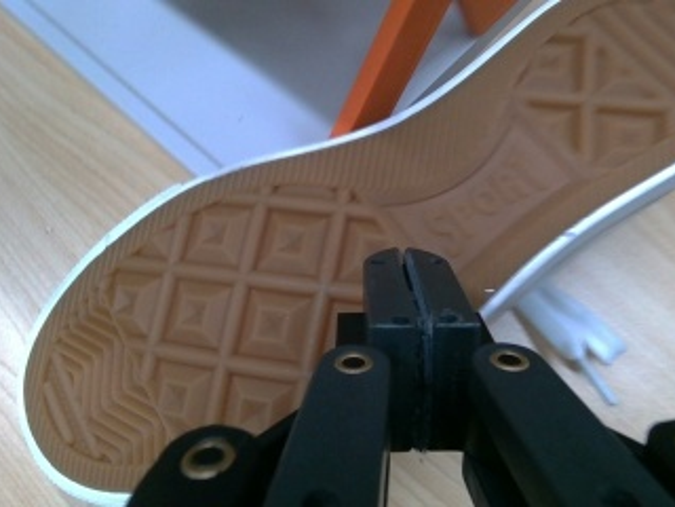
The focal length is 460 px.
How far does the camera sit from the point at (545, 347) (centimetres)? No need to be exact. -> 18 centimetres, roughly.
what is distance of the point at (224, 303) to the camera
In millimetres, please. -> 132 millimetres from the camera.
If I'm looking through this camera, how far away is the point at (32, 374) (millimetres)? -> 149 millimetres.
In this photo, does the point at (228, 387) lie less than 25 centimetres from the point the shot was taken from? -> yes
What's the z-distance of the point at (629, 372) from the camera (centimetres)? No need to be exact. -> The point at (629, 372) sits about 17 centimetres away.
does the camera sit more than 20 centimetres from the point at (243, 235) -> no
